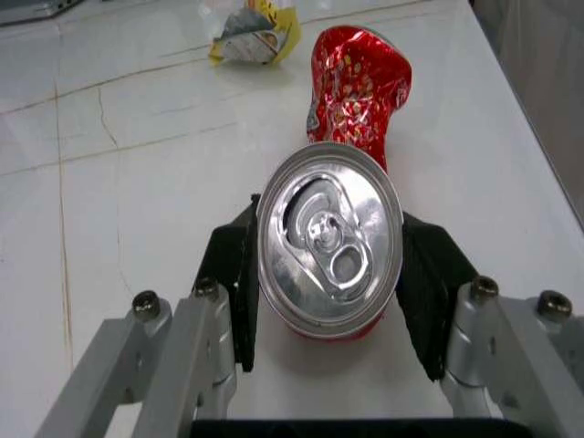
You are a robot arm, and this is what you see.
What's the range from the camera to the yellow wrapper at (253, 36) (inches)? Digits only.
9.6
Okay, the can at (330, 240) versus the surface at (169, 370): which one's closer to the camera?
surface at (169, 370)
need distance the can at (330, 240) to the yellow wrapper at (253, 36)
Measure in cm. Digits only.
18.6
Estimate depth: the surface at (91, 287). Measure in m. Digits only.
0.152
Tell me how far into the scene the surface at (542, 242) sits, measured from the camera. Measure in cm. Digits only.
12.6
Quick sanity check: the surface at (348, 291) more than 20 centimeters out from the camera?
No
